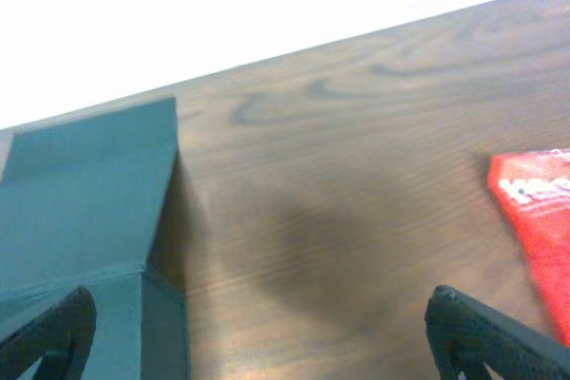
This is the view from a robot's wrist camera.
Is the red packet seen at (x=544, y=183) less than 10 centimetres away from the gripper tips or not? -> no
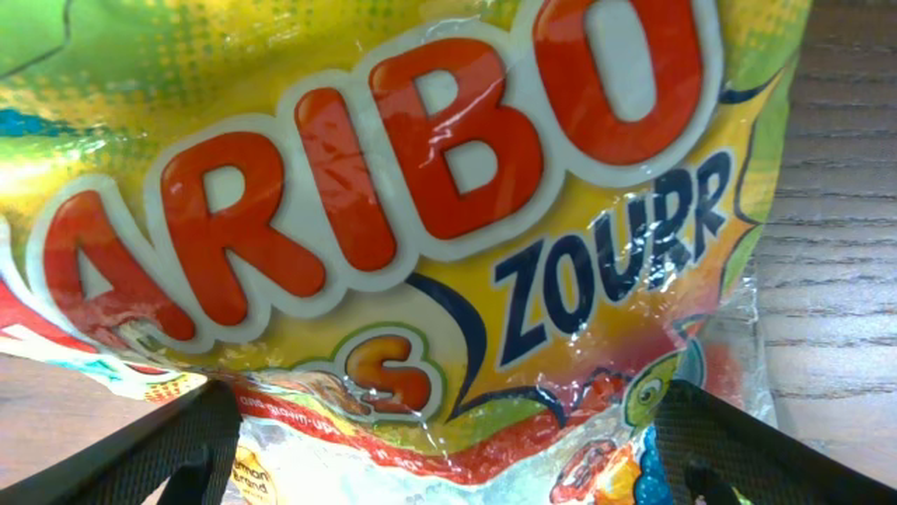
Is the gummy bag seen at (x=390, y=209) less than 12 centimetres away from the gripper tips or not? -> yes
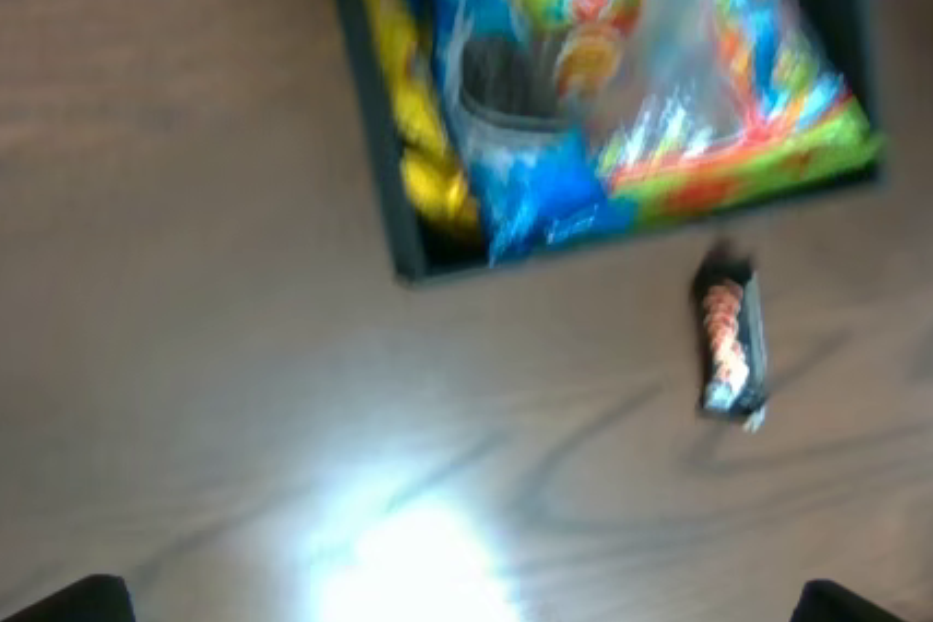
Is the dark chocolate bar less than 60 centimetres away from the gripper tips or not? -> yes
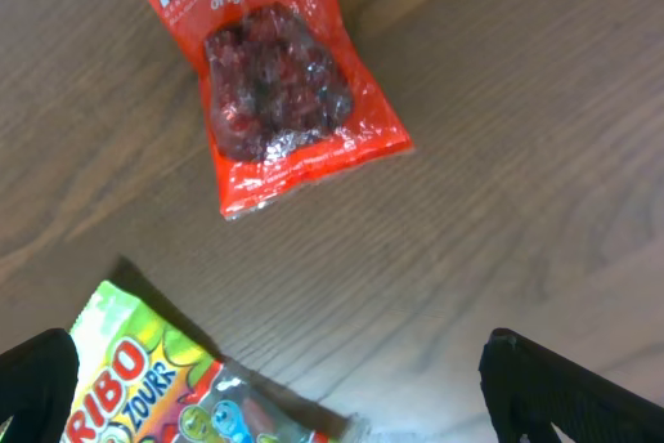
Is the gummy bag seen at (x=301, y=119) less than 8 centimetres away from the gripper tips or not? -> no
